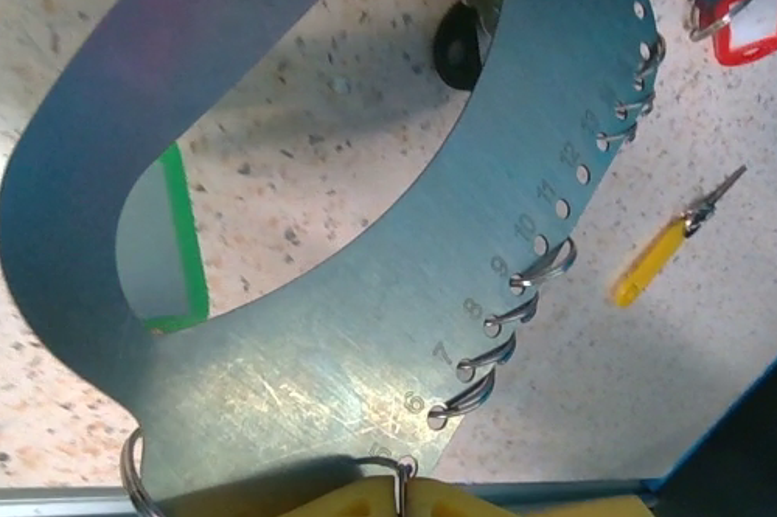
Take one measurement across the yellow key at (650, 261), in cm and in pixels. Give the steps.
Physical span ≈ 6.9 cm
Endpoints: (614, 303), (716, 186)
Apparent span = √((716 − 614)² + (303 − 186)²) = 155 px
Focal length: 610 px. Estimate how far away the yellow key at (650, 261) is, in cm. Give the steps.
Depth = focal length × physical span ÷ apparent span = 610 × 6.9 ÷ 155 = 27.2 cm
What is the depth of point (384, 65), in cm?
13.8
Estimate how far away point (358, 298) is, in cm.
9.5
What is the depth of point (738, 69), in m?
0.22
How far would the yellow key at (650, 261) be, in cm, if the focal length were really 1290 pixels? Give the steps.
Depth = focal length × physical span ÷ apparent span = 1290 × 6.9 ÷ 155 = 57.4 cm
